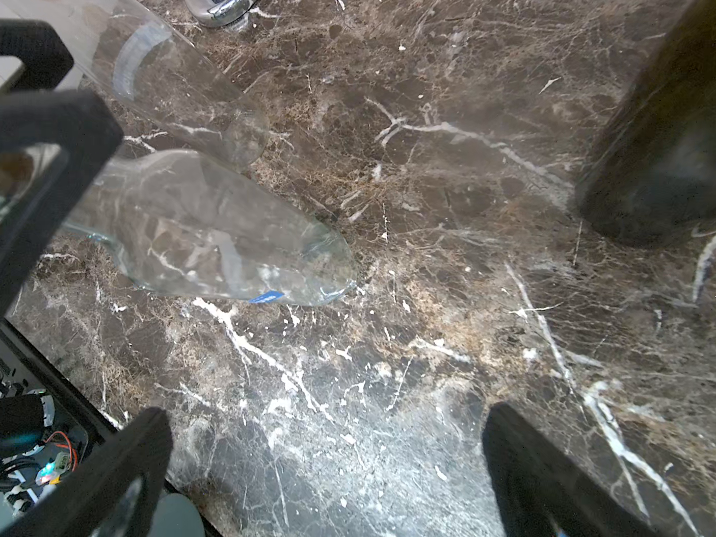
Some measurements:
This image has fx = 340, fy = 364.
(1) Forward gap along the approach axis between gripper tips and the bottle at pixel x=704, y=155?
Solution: 64 millimetres
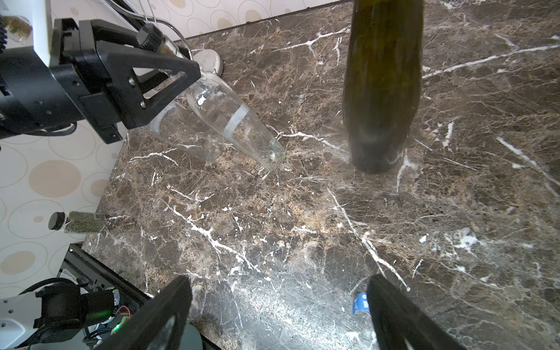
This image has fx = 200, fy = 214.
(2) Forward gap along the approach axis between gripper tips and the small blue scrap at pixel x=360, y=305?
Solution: 111 millimetres
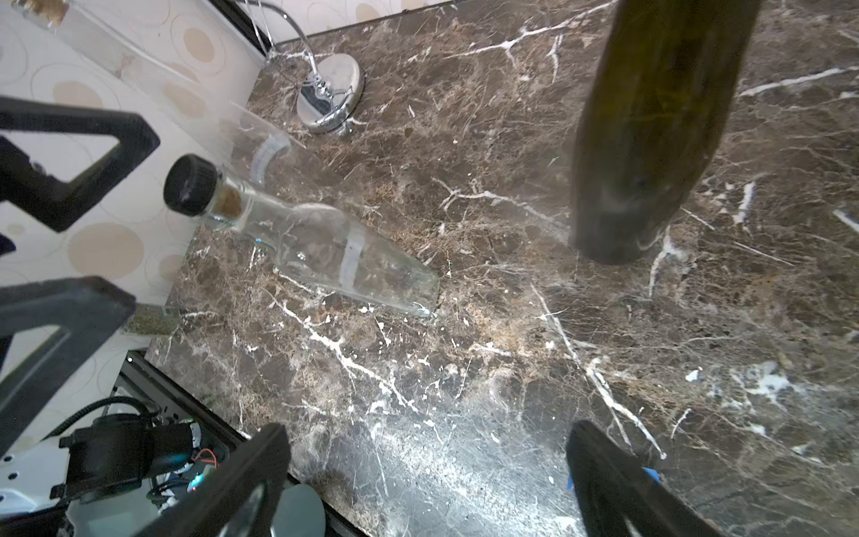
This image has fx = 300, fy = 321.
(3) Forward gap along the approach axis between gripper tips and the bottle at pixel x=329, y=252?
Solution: 143 millimetres
